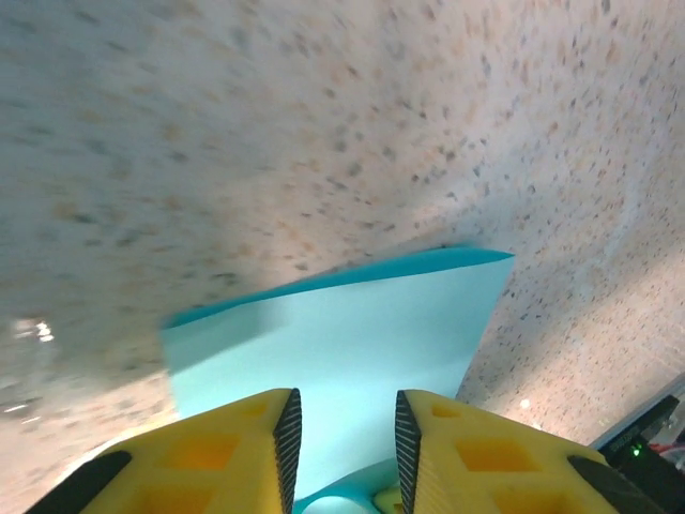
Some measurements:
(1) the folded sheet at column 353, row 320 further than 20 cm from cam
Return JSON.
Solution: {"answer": false}
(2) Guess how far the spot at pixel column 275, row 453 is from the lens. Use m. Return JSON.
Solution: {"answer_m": 0.066}
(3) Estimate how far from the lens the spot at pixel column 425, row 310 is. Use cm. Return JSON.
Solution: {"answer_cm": 13.3}
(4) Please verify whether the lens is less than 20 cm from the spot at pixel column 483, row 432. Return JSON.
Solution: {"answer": true}
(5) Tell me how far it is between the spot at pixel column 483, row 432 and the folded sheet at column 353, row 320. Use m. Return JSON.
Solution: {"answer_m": 0.054}
